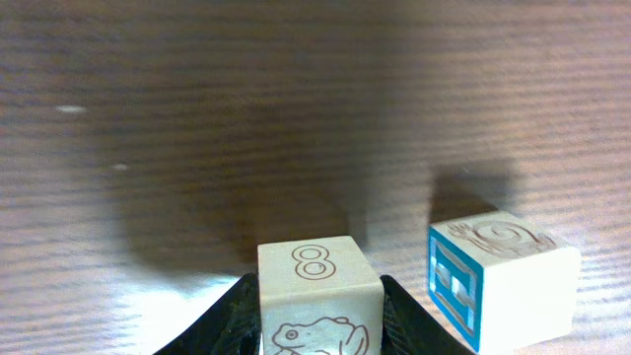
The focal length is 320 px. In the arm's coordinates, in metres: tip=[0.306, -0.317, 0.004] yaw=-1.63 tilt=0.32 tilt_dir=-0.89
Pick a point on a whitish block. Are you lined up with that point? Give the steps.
Whitish block: pixel (320, 296)
Going straight down, the gripper lands at: (314, 291)
Gap right in the image ≈ -0.003 m
Gap up in the image ≈ 0.010 m
Image right, in the arm's axes = (cos(yaw), sin(yaw)) = (cos(-1.63), sin(-1.63)) = (-0.059, -0.998)
Image up, in the arm's axes = (-sin(yaw), cos(yaw)) = (0.998, -0.059)
Move = gap right × image right + gap up × image up = -0.003 × (-0.059, -0.998) + 0.010 × (0.998, -0.059) = (0.010, 0.002) m
Target = tip + move = (0.306, -0.317) + (0.010, 0.002) = (0.316, -0.315) m
Length of the move = √(0.010² + 0.002²) = 0.010 m
Lined up (within 0.02 m)? 0.010 < 0.02, so yes
